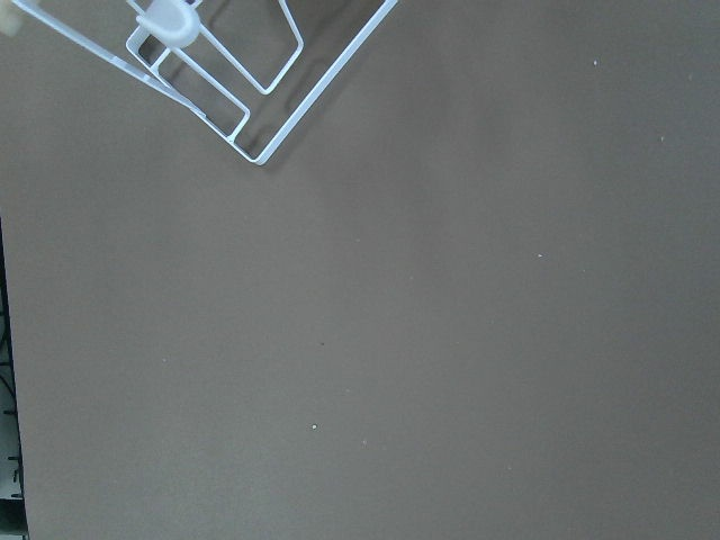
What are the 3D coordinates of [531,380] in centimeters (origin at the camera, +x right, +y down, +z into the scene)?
(11.8, 7.5, 36.3)

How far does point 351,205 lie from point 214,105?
0.125 m

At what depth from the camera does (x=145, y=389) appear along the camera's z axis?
403 millimetres

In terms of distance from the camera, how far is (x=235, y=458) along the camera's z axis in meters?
0.396

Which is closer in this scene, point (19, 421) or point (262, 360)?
point (262, 360)

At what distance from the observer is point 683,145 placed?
34.1 centimetres

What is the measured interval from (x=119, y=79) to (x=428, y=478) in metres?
0.372

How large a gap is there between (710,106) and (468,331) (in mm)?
214

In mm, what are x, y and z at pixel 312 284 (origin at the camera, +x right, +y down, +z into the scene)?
(-35, 8, 380)

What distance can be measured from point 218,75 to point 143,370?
0.229 metres

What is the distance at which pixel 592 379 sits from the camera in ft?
1.171

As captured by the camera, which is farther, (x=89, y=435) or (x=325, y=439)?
(x=89, y=435)

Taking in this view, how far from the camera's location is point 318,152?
374mm

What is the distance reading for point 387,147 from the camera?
36.7cm

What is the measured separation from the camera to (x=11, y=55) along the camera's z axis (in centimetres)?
40.3

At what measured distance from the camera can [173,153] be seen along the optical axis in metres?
0.389

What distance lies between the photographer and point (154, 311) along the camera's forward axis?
39.8 centimetres

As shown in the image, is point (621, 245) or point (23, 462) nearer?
point (621, 245)

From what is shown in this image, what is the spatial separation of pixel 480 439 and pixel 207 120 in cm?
30.1

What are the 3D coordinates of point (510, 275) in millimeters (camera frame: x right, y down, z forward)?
(103, 1, 361)

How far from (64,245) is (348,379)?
24.3 cm
